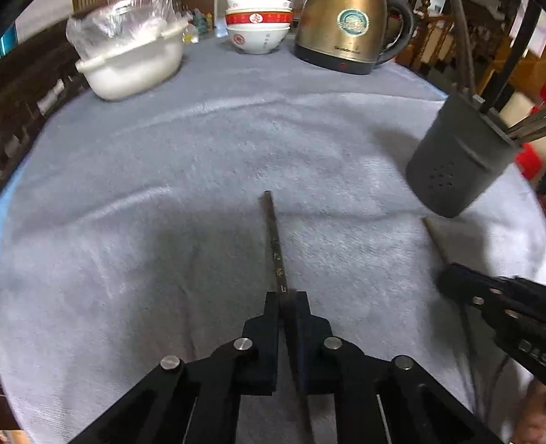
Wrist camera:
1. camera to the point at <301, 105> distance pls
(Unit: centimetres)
about 24.2 centimetres
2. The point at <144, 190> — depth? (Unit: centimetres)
about 16.4 centimetres
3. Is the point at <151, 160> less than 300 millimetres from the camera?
yes
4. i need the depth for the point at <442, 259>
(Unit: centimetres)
about 14.9 centimetres
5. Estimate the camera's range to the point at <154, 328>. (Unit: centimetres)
about 11.3 centimetres
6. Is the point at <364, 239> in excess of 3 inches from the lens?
yes
